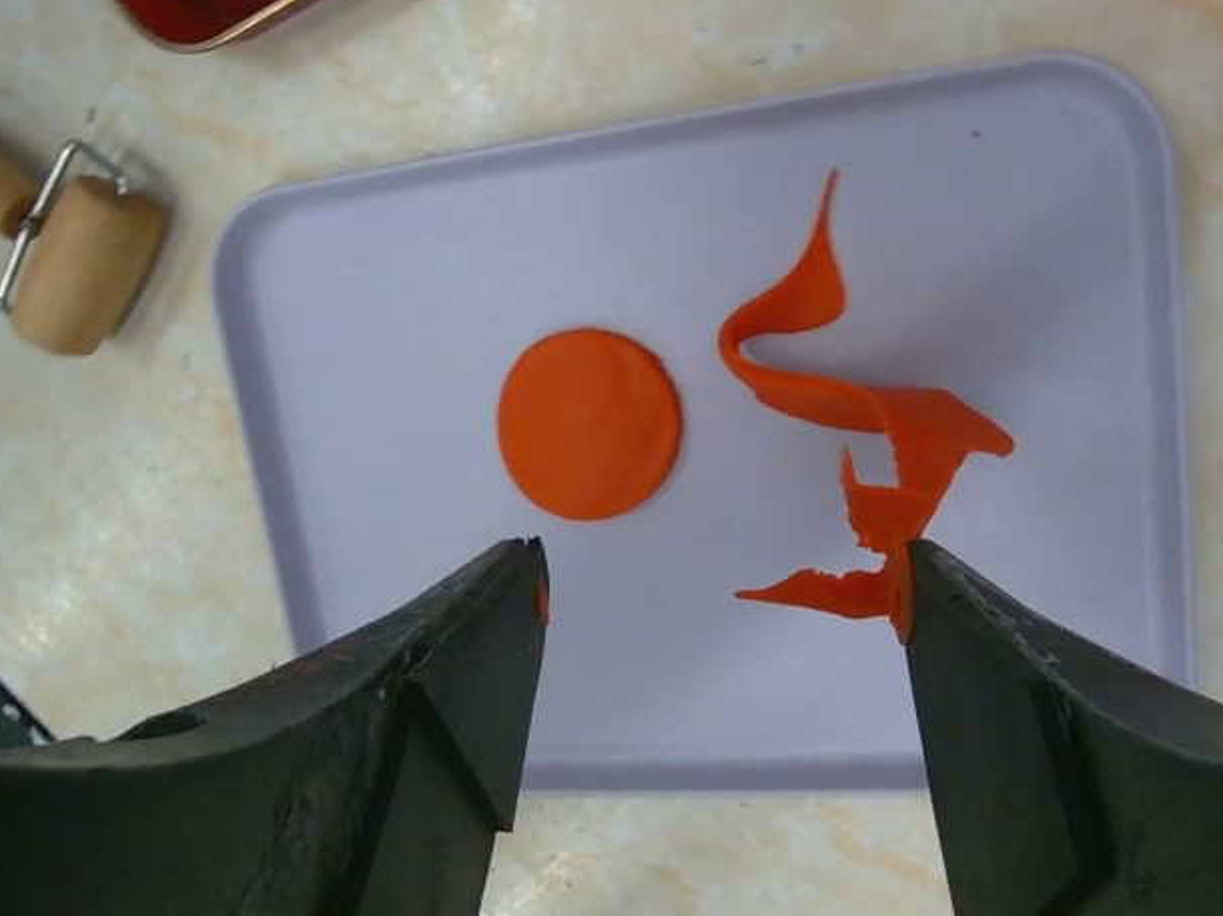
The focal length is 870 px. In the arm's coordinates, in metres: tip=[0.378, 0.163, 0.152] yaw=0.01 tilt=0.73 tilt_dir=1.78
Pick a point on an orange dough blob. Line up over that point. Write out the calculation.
Orange dough blob: at (588, 403)
Spot straight below the gripper: (796, 443)
Error right in the image ≈ -0.069 m
Error up in the image ≈ 0.012 m
Image right, in the arm's axes = (cos(yaw), sin(yaw)) = (cos(0.01), sin(0.01)) = (1.000, 0.010)
Image up, in the arm's axes = (-sin(yaw), cos(yaw)) = (-0.010, 1.000)
Move = error right · image right + error up · image up = -0.069 · (1.000, 0.010) + 0.012 · (-0.010, 1.000) = (-0.069, 0.011) m
New position = tip + move = (0.378, 0.163) + (-0.069, 0.011) = (0.309, 0.174) m
Distance to move = √((-0.069)² + 0.011²) = 0.070 m
Lined up already (within 0.02 m)? 0.070 ≥ 0.02, so no
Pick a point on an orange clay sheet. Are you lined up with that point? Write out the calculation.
Orange clay sheet: at (937, 429)
Spot straight below the gripper: (796, 443)
Error right in the image ≈ 0.043 m
Error up in the image ≈ 0.008 m
Image right, in the arm's axes = (cos(yaw), sin(yaw)) = (cos(0.01), sin(0.01)) = (1.000, 0.010)
Image up, in the arm's axes = (-sin(yaw), cos(yaw)) = (-0.010, 1.000)
Move = error right · image right + error up · image up = 0.043 · (1.000, 0.010) + 0.008 · (-0.010, 1.000) = (0.043, 0.008) m
New position = tip + move = (0.378, 0.163) + (0.043, 0.008) = (0.421, 0.171) m
Distance to move = √(0.043² + 0.008²) = 0.044 m
Lined up (within 0.02 m)? 0.044 ≥ 0.02, so no
